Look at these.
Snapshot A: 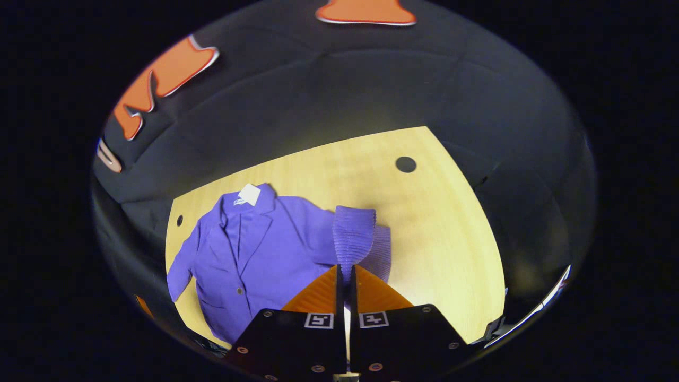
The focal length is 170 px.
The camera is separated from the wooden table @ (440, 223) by 0.31 m.
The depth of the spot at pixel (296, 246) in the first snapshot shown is 0.33 m.
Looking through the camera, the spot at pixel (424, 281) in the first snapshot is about 0.25 m away.
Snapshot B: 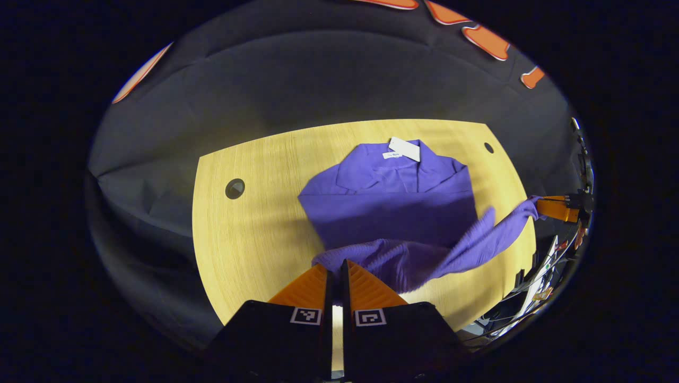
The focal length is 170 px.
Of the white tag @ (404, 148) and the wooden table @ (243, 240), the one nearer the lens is the wooden table.
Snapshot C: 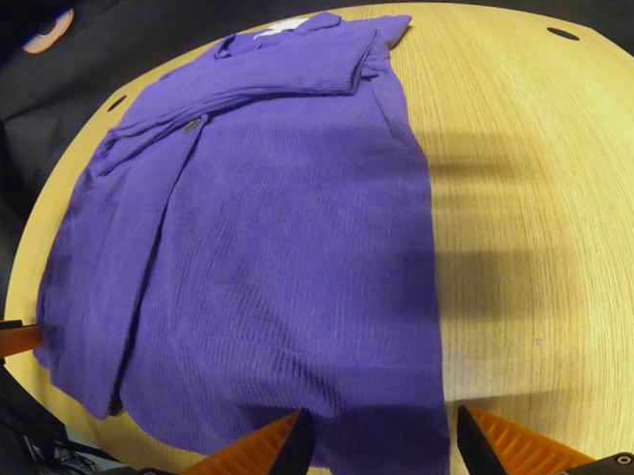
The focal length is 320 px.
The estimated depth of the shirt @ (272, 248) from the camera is 0.17 m.
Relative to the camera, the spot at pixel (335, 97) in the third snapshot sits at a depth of 0.22 m.
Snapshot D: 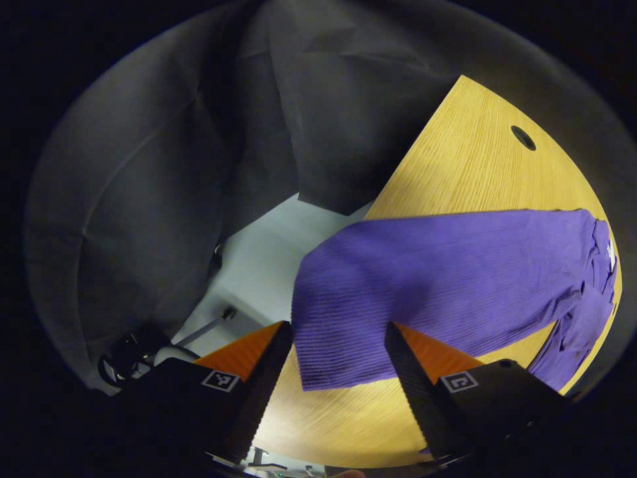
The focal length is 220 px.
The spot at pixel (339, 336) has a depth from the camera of 0.13 m.
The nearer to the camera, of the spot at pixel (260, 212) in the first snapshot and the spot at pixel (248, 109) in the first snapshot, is the spot at pixel (248, 109) in the first snapshot.
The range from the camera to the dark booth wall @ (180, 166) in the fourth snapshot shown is 0.35 m.
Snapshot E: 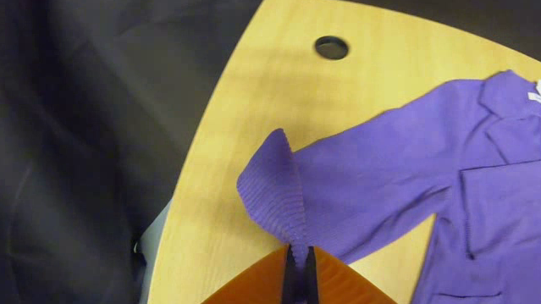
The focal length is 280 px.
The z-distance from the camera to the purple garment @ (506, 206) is 0.25 m.
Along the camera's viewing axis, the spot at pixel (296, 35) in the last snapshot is 0.41 m out.
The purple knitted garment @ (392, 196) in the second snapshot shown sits 0.37 m from the camera.
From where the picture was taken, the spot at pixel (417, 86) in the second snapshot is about 0.31 m away.
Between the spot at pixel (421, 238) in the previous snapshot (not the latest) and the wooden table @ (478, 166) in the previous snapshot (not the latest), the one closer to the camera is the spot at pixel (421, 238) in the previous snapshot (not the latest).
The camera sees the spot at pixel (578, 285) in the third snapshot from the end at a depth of 0.12 m.
